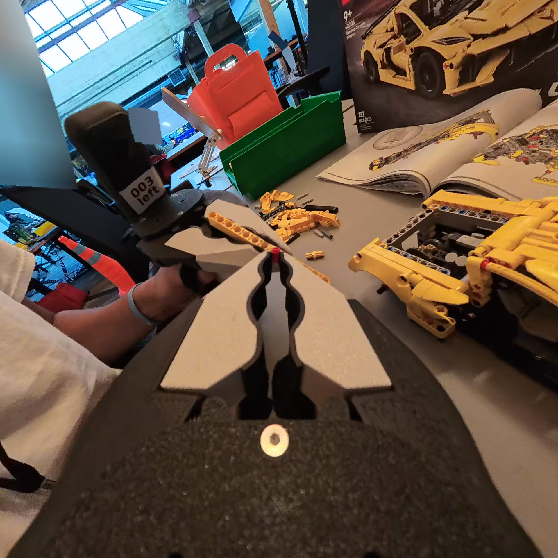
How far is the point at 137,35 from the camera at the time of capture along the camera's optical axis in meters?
4.944

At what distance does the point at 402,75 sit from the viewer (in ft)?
1.365

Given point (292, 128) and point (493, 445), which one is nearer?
point (493, 445)

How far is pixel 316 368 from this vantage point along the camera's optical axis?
68 mm

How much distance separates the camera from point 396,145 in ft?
1.416

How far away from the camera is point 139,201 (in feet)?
0.721

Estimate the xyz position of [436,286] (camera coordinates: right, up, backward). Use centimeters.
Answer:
(10.7, -0.5, -15.9)

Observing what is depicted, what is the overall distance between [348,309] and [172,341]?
64 mm

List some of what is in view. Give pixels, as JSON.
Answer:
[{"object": "small red pin", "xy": [275, 251]}]

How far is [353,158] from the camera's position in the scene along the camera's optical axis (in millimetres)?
476

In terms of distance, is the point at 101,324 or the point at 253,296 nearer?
the point at 253,296

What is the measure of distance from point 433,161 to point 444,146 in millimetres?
31

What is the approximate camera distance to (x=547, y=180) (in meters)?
0.215

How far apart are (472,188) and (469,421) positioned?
226 millimetres

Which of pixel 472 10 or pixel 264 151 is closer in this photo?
pixel 472 10

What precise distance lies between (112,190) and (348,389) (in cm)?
23.2

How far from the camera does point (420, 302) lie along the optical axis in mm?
165

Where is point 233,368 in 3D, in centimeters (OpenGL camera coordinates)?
(-1.3, -2.6, -6.8)
